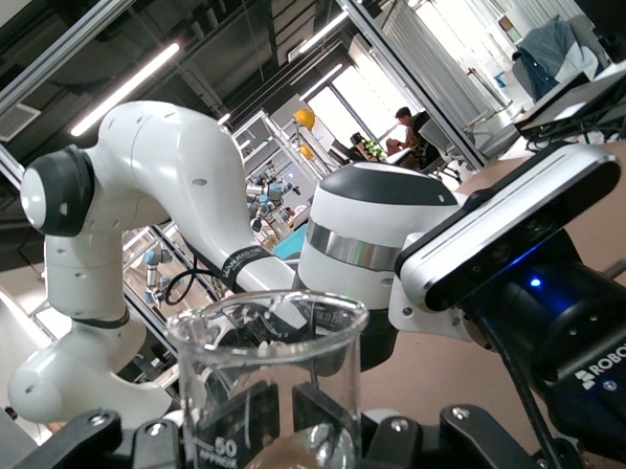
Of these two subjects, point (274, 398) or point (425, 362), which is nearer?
point (274, 398)

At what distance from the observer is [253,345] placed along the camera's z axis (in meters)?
0.129

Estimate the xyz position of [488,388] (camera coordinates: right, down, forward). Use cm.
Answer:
(20.9, 18.4, 47.6)

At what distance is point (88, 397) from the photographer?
598mm

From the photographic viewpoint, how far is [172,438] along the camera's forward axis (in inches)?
4.12

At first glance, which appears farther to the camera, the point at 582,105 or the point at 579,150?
the point at 582,105

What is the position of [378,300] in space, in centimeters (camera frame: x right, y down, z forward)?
(4.0, 4.1, 24.7)

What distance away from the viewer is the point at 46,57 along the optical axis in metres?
1.227

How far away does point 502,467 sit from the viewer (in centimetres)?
8.1

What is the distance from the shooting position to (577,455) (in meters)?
0.157

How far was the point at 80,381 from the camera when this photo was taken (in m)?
0.590

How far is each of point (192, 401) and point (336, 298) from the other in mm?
49

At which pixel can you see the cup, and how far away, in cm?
(266, 394), 9.6 cm

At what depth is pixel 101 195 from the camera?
45.9 cm

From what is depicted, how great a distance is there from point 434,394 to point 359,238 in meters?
0.399

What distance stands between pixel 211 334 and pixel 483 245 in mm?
109

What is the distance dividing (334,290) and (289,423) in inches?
6.09

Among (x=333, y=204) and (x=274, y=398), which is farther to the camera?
(x=333, y=204)
